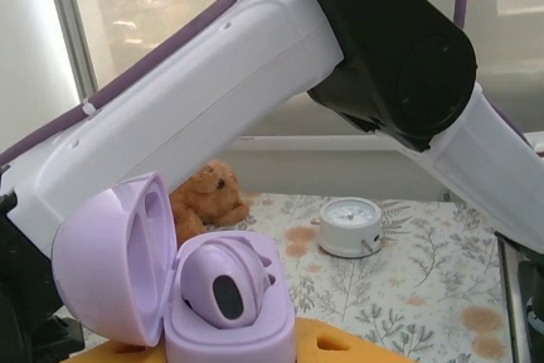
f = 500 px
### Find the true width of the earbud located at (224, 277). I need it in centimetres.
1.3 cm.

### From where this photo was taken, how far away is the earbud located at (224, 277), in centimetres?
7.2 cm.

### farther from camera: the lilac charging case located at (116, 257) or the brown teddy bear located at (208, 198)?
The brown teddy bear.

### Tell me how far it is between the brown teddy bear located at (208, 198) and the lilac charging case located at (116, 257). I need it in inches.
26.9 in.

